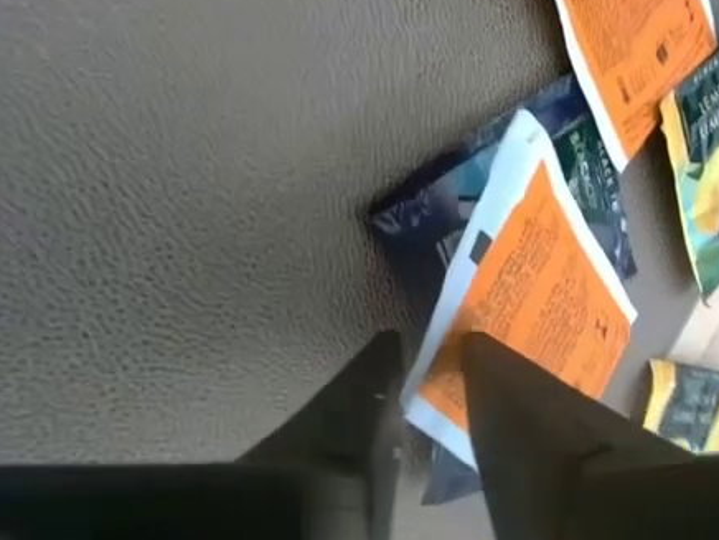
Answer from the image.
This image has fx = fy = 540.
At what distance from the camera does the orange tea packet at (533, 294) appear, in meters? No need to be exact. 0.13 m
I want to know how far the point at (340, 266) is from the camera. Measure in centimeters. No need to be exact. 11 cm
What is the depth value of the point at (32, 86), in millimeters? 82 mm
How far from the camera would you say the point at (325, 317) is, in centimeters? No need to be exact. 11 cm
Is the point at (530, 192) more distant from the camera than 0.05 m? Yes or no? Yes
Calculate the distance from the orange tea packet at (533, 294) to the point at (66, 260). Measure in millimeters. 97 mm
